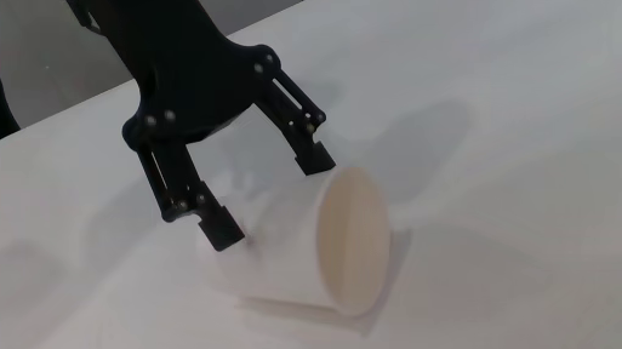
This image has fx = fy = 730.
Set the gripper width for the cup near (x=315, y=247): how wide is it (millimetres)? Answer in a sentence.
The breadth of the cup near (x=315, y=247) is about 82 mm.
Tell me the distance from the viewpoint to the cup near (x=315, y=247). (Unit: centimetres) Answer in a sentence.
Seen from the camera, the cup near (x=315, y=247) lies at a depth of 33.8 cm.
